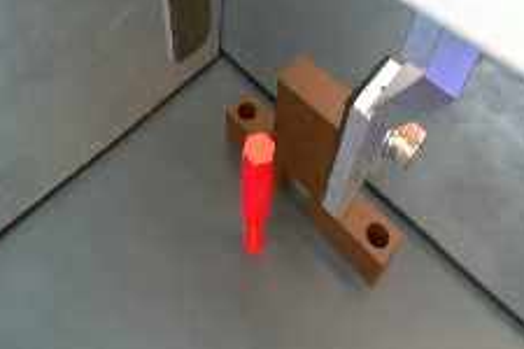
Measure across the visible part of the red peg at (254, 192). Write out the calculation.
Physical size ≈ 2.2 cm
Edges: (241, 192), (271, 194)
Apparent size = √((271 − 241)² + (194 − 192)²) = 30 px
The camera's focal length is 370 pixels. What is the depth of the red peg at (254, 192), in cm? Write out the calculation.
Distance from the camera = focal length × physical size ÷ apparent size = 370 × 2.2 ÷ 30 = 27.1 cm
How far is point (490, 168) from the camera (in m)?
0.30
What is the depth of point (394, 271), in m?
0.32
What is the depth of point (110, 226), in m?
0.34
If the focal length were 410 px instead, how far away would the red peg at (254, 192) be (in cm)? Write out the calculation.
Distance from the camera = focal length × physical size ÷ apparent size = 410 × 2.2 ÷ 30 = 30.1 cm
